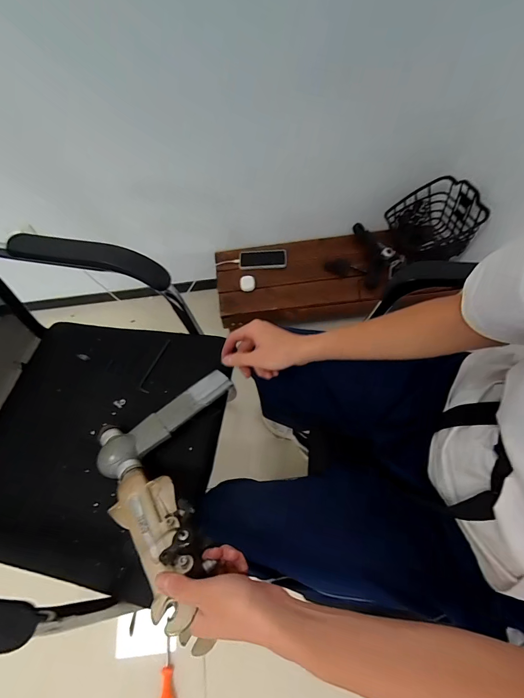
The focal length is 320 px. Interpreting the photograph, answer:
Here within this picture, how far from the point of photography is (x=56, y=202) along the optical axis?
0.958 meters

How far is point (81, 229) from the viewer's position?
1.054 meters

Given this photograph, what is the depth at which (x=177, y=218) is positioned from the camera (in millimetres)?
1055

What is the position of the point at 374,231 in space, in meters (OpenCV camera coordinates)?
(0.401, -0.415, 1.202)

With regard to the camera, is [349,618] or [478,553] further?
[478,553]

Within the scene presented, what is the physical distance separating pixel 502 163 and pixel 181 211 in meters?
0.805

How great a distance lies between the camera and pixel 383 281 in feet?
3.514

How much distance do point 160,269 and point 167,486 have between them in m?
0.359

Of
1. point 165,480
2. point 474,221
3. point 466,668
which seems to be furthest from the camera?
point 474,221

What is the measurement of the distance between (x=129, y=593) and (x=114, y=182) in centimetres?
97.8

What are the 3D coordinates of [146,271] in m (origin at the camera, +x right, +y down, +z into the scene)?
(-0.196, -0.129, 0.539)

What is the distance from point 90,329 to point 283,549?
59.8 centimetres

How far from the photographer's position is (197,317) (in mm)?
1408

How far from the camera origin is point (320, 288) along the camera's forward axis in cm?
112.6

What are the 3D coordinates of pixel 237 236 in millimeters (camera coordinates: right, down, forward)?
(-90, -394, 1159)

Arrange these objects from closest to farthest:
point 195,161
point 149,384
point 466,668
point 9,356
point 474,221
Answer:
point 466,668
point 149,384
point 195,161
point 474,221
point 9,356

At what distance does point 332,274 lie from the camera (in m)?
1.124

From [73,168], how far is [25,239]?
1.514 ft

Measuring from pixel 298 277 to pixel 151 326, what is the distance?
0.631 meters

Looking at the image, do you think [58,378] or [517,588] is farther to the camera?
[58,378]

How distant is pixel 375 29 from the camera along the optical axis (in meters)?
0.315

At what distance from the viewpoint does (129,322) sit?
4.183 ft

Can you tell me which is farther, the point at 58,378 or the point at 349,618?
the point at 58,378
